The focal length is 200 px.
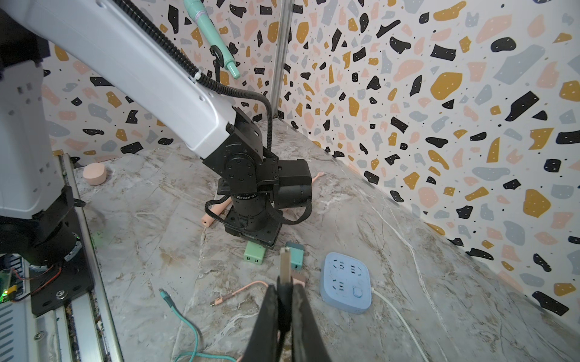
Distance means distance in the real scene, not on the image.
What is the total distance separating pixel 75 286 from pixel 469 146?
2.849ft

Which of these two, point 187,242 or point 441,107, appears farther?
point 441,107

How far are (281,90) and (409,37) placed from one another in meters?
0.513

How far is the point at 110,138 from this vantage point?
1.978ft

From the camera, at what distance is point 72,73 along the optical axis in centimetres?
48.4

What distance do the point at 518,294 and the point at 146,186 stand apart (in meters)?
0.972

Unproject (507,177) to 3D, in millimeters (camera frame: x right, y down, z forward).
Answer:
(526, -4, 480)

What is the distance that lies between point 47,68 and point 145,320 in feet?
1.827

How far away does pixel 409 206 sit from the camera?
0.665 metres

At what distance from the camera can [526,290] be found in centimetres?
51.4

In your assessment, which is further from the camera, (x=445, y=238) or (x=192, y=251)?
(x=445, y=238)

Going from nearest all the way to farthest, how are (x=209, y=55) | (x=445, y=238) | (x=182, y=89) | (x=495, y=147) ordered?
(x=182, y=89)
(x=495, y=147)
(x=445, y=238)
(x=209, y=55)

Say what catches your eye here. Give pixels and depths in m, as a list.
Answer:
- green plug adapter (254,252): 0.421 m
- blue power strip (345,287): 0.398 m

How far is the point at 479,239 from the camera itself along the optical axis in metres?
0.555

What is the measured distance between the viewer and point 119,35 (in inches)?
6.42

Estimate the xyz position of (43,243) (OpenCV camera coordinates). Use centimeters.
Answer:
(-38.9, 9.5, 32.7)

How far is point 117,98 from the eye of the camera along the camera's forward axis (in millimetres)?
567

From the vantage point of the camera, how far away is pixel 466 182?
539mm
